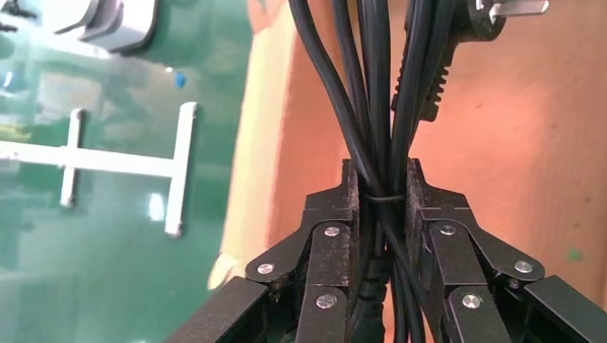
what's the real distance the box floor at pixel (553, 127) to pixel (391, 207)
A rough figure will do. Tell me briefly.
Around 0.14 m, point to point.
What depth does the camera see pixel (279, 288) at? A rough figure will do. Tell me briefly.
Depth: 0.11 m.
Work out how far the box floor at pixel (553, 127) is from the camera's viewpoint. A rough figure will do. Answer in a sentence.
It's roughly 0.23 m from the lens.
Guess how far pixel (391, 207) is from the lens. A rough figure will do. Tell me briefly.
Around 0.15 m.
